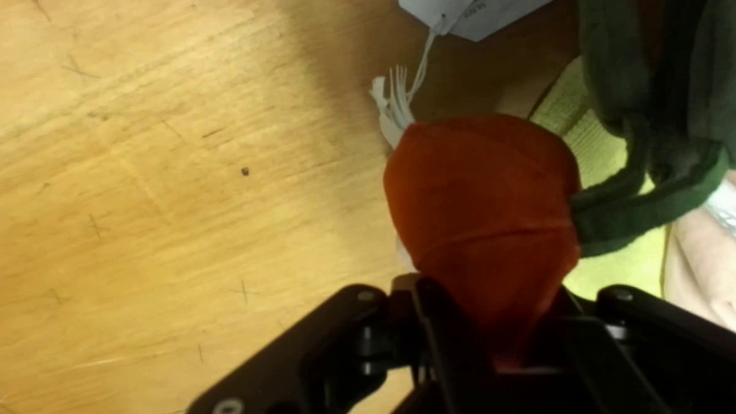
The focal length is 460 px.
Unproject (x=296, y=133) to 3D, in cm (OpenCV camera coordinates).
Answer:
(-3.3, -3.5, 21.4)

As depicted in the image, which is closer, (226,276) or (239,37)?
(239,37)

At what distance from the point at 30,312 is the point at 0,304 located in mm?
17

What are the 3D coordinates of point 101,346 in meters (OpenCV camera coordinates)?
(-0.177, 0.093, 0.308)

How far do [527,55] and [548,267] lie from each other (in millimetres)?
108

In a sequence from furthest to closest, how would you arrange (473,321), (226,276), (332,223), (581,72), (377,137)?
(226,276)
(332,223)
(377,137)
(581,72)
(473,321)

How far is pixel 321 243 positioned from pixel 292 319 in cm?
6.7

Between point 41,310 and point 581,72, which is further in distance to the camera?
point 41,310

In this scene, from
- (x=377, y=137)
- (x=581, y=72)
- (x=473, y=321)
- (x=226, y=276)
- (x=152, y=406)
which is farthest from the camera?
(x=152, y=406)

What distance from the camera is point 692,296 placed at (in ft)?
0.683

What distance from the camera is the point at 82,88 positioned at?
0.204 m

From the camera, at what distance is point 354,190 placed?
0.232m

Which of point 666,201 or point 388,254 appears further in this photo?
point 388,254

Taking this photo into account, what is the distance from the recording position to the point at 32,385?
1.092 feet

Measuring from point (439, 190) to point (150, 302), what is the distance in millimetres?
224

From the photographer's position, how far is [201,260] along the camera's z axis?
0.262 meters

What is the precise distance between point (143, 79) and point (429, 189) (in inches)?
5.61

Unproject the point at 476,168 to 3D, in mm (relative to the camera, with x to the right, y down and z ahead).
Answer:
(32, -11, 132)

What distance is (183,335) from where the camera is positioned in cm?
30.1

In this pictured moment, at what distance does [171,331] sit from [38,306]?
3.13 inches

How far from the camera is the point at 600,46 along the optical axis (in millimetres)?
154

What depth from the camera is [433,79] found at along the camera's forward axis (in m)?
0.197

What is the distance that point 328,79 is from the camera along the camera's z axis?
0.198m
